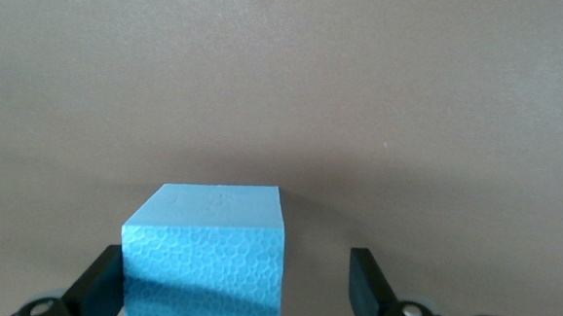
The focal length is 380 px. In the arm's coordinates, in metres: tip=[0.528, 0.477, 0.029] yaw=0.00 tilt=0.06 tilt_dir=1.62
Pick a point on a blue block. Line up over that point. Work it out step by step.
Blue block: at (204, 263)
Spot straight below the gripper: (242, 255)
Error right in the image ≈ -0.012 m
Error up in the image ≈ 0.009 m, after correcting for the viewing angle (in raw pixels, the point is below the landing spot)
Image right, in the arm's axes = (cos(yaw), sin(yaw)) = (cos(0.00), sin(0.00)) = (1.000, 0.000)
Image up, in the arm's axes = (-sin(yaw), cos(yaw)) = (0.000, 1.000)
Move = error right × image right + error up × image up = -0.012 × (1.000, 0.000) + 0.009 × (0.000, 1.000) = (-0.012, 0.009) m
New position = tip + move = (0.528, 0.477) + (-0.012, 0.009) = (0.516, 0.486) m
Length of the move = √((-0.012)² + 0.009²) = 0.015 m
Lined up to begin with (within 0.02 m)? 0.015 < 0.02, so yes
